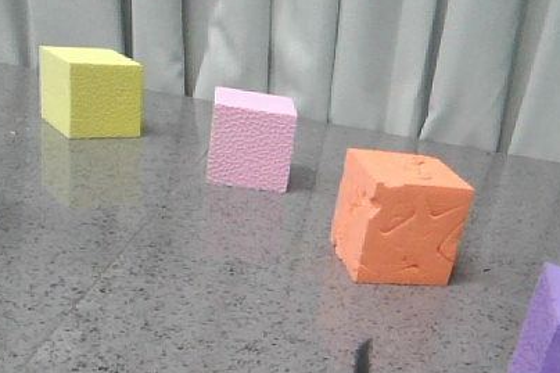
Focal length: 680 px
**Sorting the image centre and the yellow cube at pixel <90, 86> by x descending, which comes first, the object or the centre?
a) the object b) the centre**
b)

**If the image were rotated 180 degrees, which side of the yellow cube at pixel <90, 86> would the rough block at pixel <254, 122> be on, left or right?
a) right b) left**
b)

